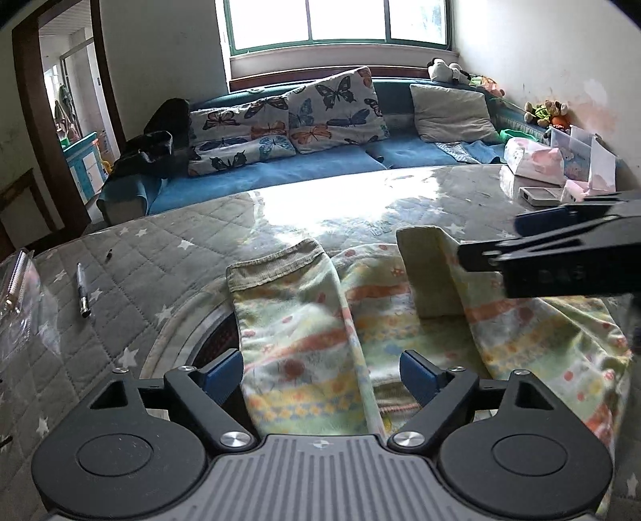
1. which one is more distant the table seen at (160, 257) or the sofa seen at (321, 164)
the sofa
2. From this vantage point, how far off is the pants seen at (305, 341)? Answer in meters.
0.211 m
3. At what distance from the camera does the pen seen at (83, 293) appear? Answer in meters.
0.291 m
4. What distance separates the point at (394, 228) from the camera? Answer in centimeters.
34.4 cm
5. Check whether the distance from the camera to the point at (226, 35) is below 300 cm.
yes
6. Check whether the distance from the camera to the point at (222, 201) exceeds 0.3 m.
yes
